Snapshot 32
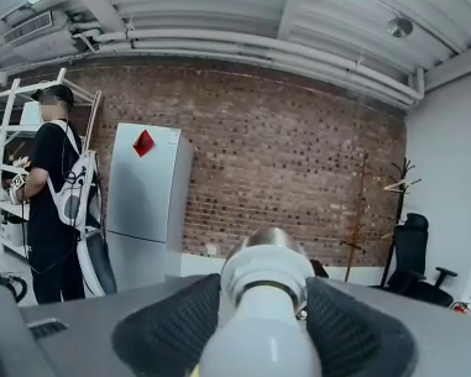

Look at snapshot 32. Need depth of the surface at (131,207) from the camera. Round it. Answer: 1.4 metres
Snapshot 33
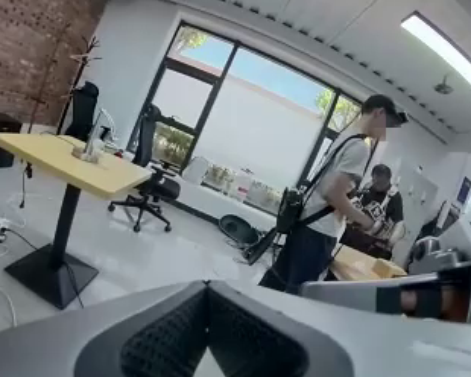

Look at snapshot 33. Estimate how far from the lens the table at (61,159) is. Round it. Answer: 0.8 metres
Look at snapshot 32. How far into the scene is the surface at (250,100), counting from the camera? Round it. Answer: 1.9 metres
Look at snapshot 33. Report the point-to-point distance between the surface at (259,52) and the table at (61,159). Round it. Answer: 3.3 metres
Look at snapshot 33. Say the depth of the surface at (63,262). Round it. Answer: 1.1 metres
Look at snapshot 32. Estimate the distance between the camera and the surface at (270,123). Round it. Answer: 1.9 metres
